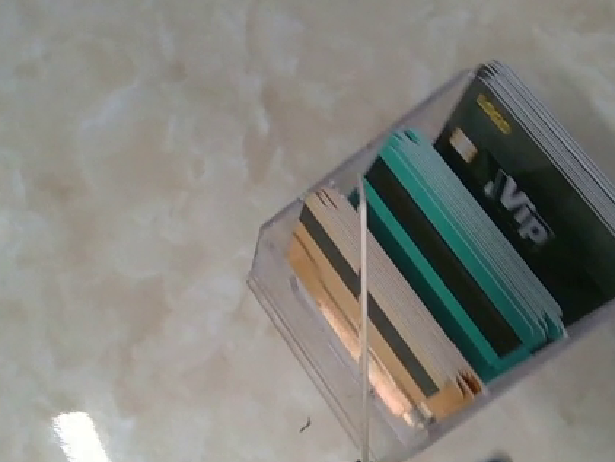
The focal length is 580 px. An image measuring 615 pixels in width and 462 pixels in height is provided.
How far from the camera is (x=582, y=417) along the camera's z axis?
0.23m

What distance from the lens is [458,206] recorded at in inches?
7.73

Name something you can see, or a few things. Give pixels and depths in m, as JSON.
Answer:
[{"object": "credit cards", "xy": [480, 260], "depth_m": 0.191}]

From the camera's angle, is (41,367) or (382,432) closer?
(382,432)

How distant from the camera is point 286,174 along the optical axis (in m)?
0.28

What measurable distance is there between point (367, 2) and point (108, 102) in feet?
0.47

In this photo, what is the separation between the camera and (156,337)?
26.4cm

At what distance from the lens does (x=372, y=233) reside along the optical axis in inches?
8.88

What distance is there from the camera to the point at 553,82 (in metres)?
0.28

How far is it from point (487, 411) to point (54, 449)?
0.19 metres

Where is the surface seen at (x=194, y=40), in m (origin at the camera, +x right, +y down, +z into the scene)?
(-0.057, -0.097, 0.310)

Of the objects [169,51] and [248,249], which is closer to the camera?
[248,249]

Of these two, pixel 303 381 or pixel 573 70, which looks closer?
pixel 303 381

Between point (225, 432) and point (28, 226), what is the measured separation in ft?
0.46

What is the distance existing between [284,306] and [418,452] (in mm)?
86

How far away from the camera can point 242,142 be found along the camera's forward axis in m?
0.29

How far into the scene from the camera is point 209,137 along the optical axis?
29.1 centimetres

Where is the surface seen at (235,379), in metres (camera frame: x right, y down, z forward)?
(-0.032, 0.066, 0.253)
